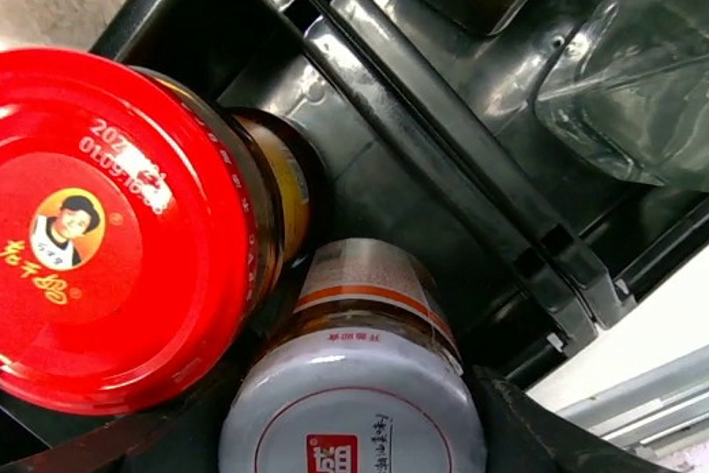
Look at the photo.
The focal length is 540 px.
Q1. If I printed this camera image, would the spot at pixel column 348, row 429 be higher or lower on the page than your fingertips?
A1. lower

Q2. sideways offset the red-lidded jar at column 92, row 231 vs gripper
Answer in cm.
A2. 4.2cm left

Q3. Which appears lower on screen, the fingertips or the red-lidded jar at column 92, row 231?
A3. the fingertips

